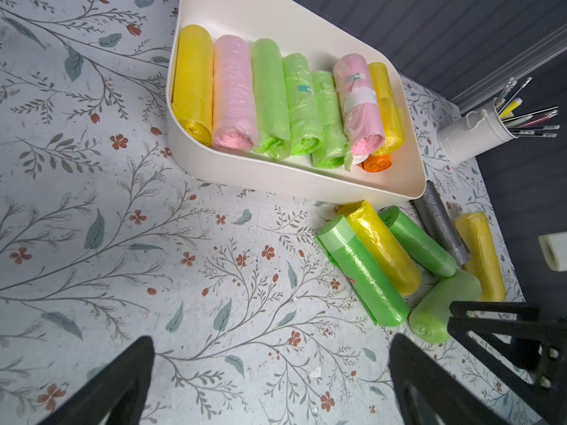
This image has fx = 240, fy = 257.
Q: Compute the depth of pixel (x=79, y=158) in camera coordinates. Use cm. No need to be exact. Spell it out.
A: twenty-one centimetres
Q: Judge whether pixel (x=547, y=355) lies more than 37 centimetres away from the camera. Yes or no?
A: no
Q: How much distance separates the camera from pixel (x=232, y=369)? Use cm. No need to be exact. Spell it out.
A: twenty-three centimetres
